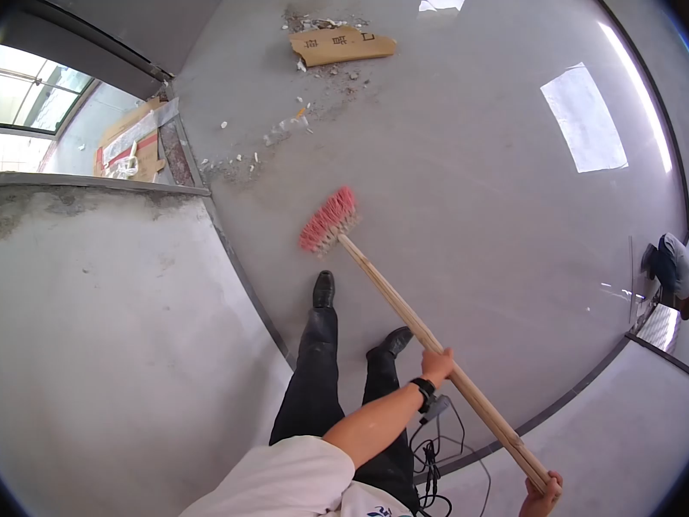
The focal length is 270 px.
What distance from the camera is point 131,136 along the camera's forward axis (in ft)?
3.48

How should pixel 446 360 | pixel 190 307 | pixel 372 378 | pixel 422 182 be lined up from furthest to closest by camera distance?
pixel 422 182 > pixel 372 378 > pixel 190 307 > pixel 446 360

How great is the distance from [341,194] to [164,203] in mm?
714

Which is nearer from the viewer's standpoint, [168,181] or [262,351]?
[262,351]

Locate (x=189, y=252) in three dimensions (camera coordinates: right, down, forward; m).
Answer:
(-0.556, -0.020, 0.840)

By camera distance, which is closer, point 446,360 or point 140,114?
point 446,360

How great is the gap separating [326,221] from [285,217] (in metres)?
0.19

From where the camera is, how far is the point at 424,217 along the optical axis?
112.2cm

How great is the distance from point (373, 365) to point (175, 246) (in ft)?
3.05

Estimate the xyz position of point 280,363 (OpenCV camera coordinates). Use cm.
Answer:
(-27.8, 46.0, 107.2)

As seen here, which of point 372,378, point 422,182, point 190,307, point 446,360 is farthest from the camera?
point 422,182

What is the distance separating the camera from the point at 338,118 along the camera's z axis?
1082mm

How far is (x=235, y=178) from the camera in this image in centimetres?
113.9

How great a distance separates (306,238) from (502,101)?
1.43 metres

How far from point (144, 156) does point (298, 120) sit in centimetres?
90.9

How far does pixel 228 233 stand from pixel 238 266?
0.17 metres

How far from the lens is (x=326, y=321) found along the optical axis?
1013mm

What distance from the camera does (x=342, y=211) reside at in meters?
1.07

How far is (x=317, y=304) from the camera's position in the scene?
114.4cm

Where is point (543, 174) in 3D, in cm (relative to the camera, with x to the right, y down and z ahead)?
(127.3, -53.3, 127.3)

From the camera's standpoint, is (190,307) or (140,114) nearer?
(190,307)

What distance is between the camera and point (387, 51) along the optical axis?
40.41 inches

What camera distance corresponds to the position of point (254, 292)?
3.912ft
